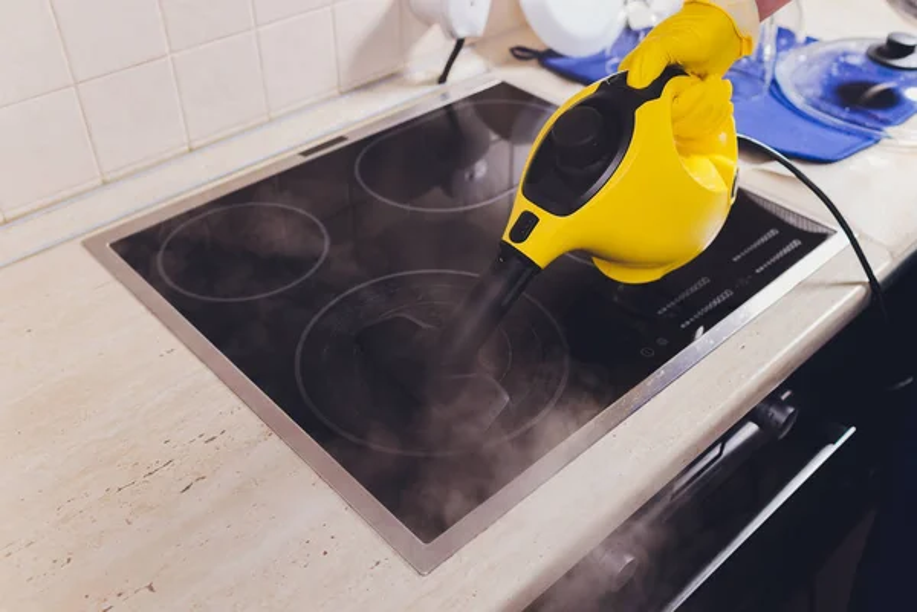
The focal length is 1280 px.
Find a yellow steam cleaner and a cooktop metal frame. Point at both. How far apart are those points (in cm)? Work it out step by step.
Yellow steam cleaner: at (605, 201), depth ≈ 119.0 cm
Cooktop metal frame: at (315, 455), depth ≈ 114.8 cm
Offset in the image plane ≈ 35.3 cm
Depth offset = 119.0 − 114.8 = 4.2 cm
Straight-line distance = √(offset in the image plane² + depth offset²) = √(35.3² + 4.2²) = 35.5 cm
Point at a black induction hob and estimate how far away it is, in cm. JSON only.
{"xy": [411, 266], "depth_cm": 137.6}
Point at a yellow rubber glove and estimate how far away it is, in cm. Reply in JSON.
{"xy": [700, 109], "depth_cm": 122.3}
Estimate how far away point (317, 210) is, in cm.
146.6
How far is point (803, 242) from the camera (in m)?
1.40
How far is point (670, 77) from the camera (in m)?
1.21
